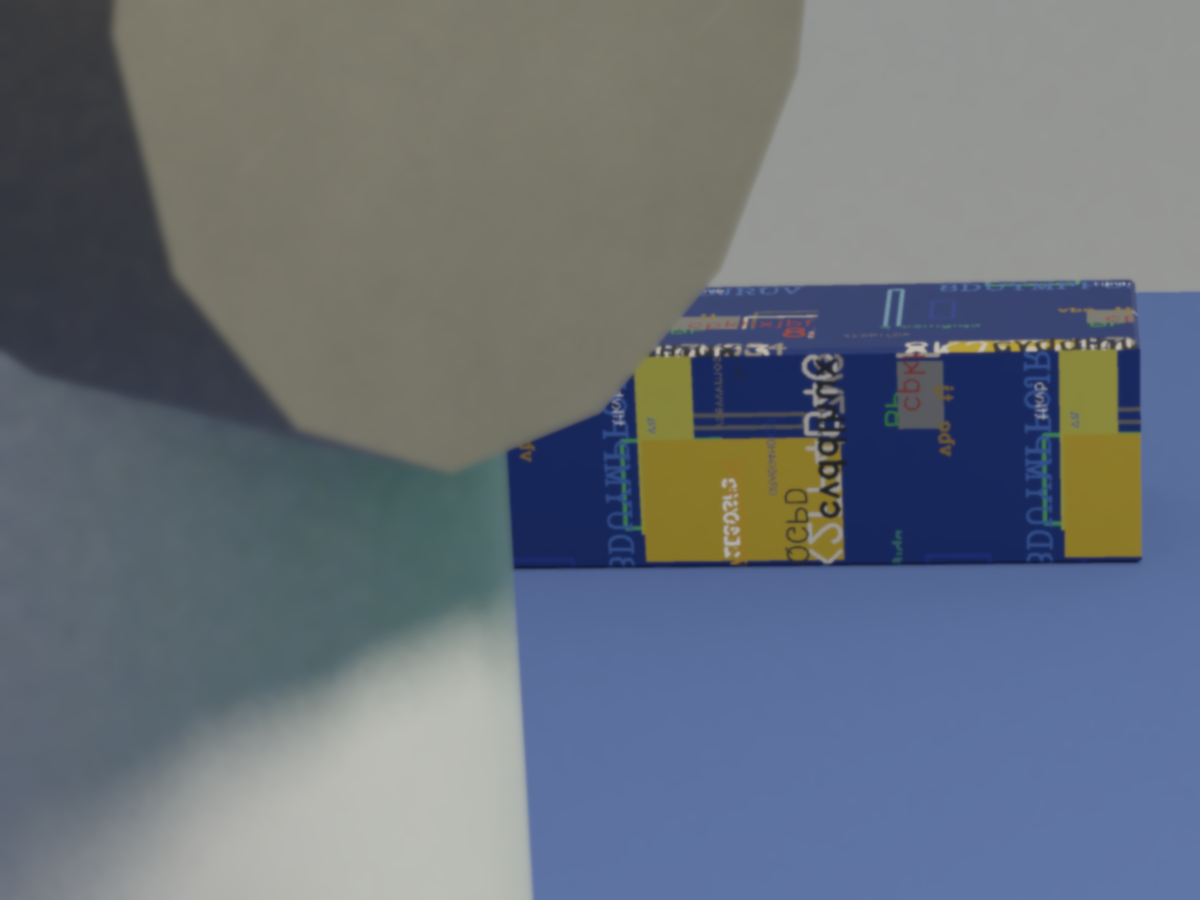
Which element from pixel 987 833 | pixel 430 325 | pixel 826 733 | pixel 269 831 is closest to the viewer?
pixel 430 325

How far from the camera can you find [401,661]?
0.358 meters

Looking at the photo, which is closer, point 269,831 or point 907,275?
point 269,831

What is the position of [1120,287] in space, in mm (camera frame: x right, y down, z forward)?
(86, -27, 673)

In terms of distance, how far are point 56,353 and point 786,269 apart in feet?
9.558

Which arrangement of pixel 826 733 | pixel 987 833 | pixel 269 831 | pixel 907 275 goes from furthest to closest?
1. pixel 907 275
2. pixel 826 733
3. pixel 987 833
4. pixel 269 831

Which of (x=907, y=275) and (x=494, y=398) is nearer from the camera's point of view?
(x=494, y=398)

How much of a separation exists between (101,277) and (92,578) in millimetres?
39

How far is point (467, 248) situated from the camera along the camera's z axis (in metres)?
0.334

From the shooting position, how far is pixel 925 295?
67.4 cm

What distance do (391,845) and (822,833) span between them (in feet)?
0.663

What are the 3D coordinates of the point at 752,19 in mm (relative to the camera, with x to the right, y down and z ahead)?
(14, -38, 360)

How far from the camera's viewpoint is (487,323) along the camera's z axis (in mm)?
337

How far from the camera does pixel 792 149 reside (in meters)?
3.614

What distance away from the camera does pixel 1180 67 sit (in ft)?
12.626

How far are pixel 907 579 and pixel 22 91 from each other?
36.0 centimetres

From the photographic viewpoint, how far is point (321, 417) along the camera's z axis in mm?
323

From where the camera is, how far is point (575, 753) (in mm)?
588

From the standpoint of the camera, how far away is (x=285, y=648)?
0.350 meters

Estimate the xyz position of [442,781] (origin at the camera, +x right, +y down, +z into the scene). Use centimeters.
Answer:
(-1.4, 3.0, 36.6)

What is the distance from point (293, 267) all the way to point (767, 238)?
302.0cm

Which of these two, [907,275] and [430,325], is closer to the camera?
[430,325]
